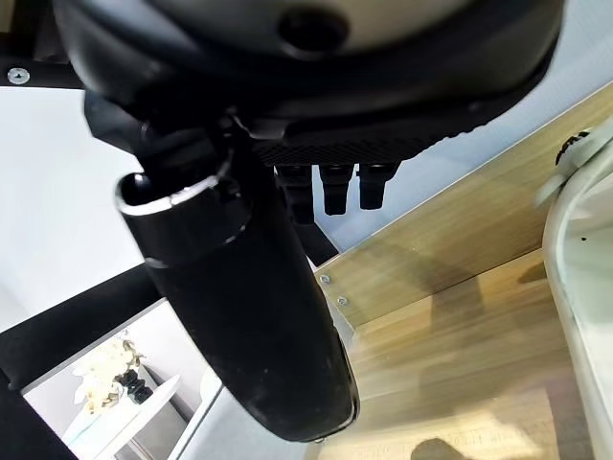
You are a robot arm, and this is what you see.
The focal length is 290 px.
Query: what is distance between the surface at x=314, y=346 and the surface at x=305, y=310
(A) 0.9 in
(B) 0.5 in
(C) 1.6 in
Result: B
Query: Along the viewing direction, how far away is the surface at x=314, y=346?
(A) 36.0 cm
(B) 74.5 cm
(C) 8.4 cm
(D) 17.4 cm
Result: C
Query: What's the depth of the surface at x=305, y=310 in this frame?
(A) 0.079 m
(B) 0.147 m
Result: A
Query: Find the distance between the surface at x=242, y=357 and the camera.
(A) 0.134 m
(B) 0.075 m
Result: B
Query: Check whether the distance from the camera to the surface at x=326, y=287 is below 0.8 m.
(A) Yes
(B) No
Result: A
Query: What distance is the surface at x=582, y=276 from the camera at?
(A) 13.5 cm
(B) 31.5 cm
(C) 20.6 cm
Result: A
